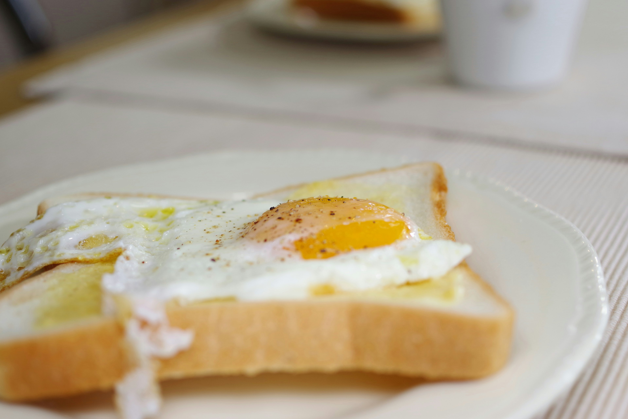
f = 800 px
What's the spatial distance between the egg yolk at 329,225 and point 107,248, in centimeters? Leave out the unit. 6.1
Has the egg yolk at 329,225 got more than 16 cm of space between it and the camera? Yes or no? Yes.
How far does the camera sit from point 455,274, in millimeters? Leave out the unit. 201
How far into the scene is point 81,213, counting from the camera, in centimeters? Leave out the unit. 22.9
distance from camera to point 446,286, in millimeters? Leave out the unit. 197
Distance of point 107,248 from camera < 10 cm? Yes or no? No.
